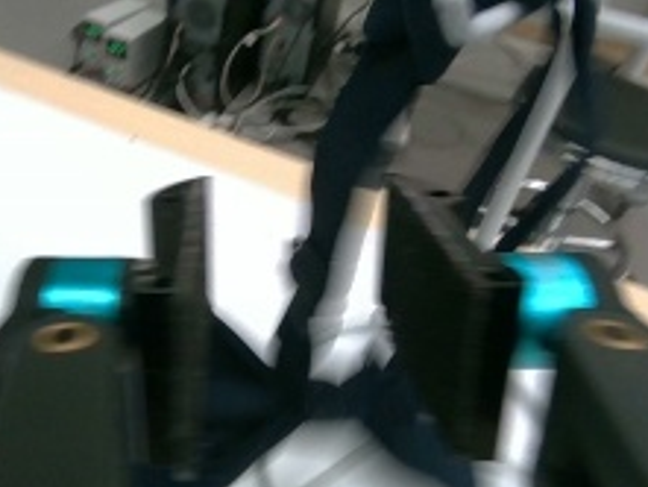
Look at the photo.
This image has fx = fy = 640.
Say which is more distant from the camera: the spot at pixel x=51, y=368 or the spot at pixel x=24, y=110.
spot at pixel x=24, y=110
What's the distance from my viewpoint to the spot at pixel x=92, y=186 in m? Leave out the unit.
0.363
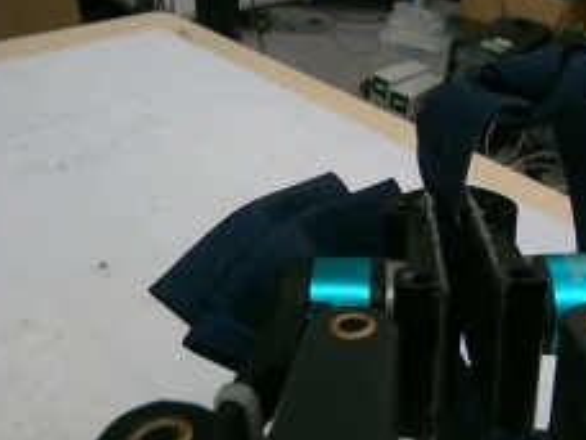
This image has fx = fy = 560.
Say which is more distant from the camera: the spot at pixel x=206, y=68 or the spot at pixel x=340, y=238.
spot at pixel x=206, y=68
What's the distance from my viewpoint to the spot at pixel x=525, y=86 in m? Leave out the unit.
0.102
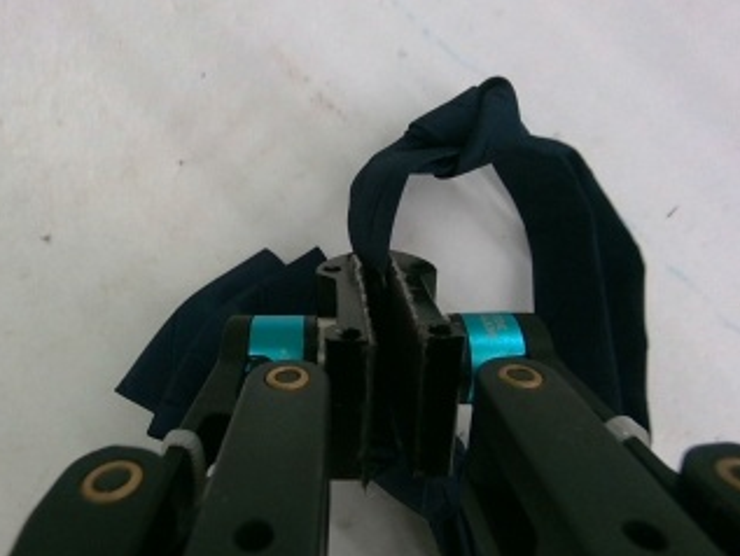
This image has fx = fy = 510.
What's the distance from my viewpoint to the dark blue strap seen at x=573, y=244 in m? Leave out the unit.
0.120
